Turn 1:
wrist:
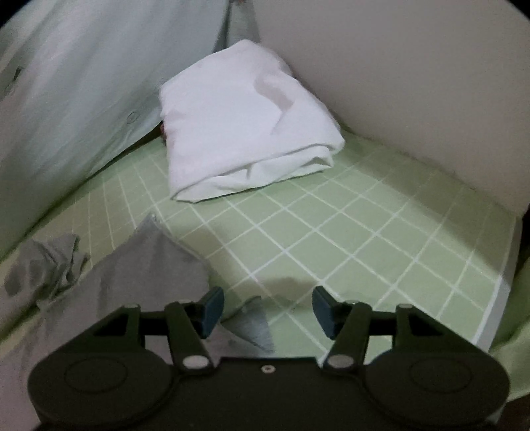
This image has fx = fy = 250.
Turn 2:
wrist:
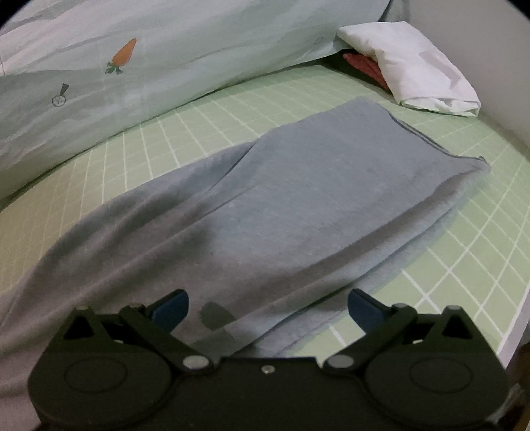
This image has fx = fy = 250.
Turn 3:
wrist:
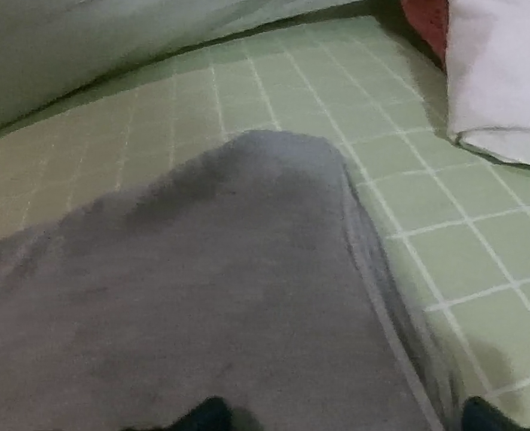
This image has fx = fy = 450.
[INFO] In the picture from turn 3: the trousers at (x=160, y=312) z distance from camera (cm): 19.7
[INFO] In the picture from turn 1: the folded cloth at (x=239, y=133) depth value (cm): 28.4
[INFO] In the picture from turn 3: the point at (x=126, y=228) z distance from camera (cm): 24.1
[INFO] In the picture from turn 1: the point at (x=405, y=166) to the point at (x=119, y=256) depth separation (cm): 4.6
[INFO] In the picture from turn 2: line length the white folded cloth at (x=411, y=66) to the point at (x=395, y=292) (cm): 46.2
